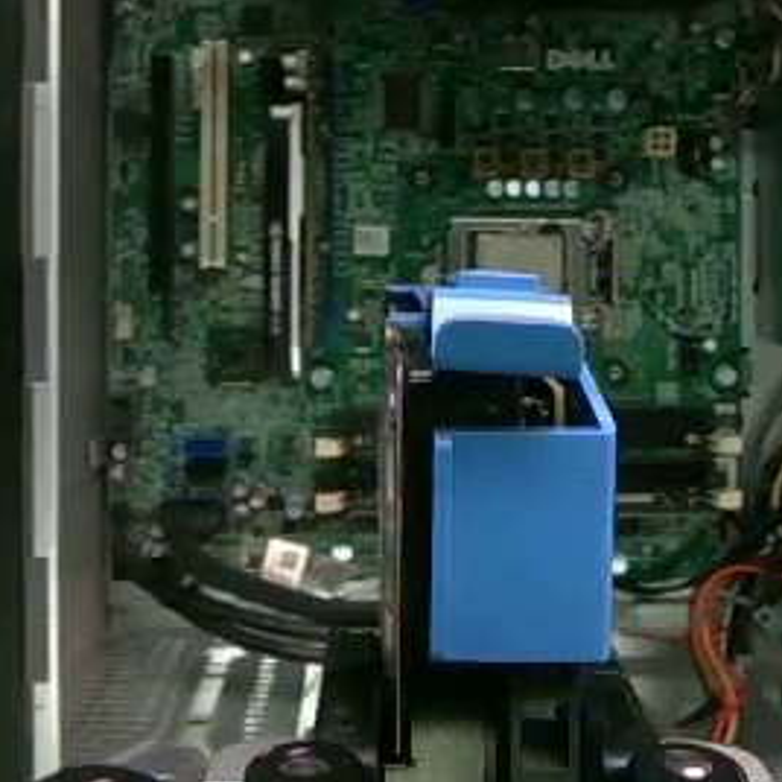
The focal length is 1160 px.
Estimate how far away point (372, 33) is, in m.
0.445
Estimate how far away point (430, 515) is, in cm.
12.8
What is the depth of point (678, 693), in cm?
43.9
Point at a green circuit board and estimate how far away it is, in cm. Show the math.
Position in the image: (529, 150)
Opposite edges: (112, 246), (739, 246)
Apparent span = 739 − 112 = 627 px
True span ≈ 24.2 cm
Depth = focal length × true span ÷ apparent span = 1160 × 24.2 ÷ 627 = 44.8 cm
